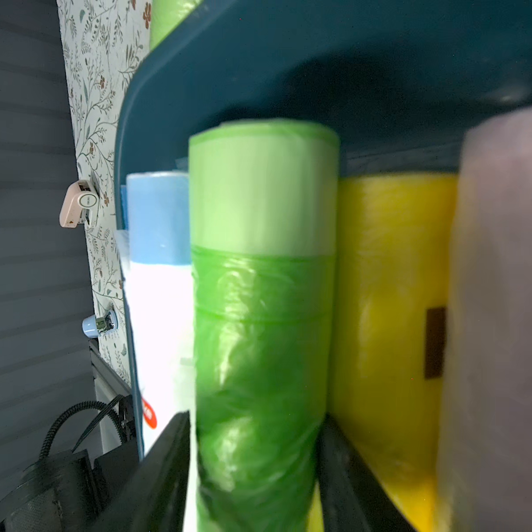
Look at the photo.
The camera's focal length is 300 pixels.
Prompt: From the camera's spot, on which side of the light green roll seen at 264,169 should I tell someone to look for the yellow roll seen at 397,209, right or left?
Response: right

Prompt: Does hugging the left side of the frame give less or more clearance from the yellow roll seen at 397,209 than hugging the right side?
Response: more

